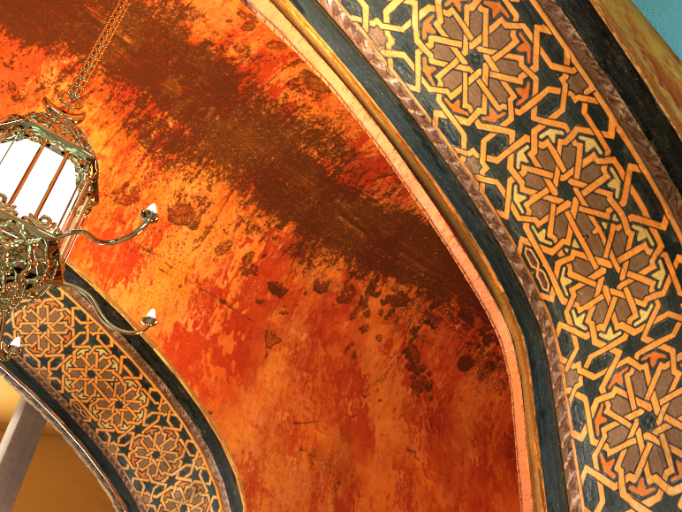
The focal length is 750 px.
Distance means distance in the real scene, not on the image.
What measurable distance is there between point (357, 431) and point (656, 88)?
3378 mm

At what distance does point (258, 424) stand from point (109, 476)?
3.81 ft

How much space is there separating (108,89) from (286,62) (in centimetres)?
104

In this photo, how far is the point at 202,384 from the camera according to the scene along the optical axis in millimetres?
4843

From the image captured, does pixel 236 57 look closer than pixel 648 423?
No

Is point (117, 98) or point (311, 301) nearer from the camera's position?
point (117, 98)

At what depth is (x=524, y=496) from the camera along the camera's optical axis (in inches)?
114

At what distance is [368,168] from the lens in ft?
17.6

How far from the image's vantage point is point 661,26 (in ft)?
11.6

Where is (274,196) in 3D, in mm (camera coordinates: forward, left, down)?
(5390, 436, -400)

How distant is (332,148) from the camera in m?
5.27

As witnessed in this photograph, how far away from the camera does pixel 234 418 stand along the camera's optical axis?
485cm

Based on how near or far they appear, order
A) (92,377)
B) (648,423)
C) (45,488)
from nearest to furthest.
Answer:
(648,423) → (92,377) → (45,488)

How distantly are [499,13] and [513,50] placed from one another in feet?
0.53

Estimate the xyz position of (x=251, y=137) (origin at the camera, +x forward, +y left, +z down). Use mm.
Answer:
(5187, 565, -764)

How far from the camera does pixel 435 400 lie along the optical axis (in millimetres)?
6085

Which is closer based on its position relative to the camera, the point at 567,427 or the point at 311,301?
the point at 567,427

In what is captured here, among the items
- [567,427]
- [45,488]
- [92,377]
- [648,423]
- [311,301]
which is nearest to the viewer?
[648,423]

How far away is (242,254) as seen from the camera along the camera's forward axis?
17.6 ft

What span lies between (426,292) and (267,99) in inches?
76.5

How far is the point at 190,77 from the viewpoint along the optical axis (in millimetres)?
4951

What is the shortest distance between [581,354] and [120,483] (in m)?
3.51

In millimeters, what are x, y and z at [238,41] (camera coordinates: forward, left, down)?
(4735, 590, -1257)
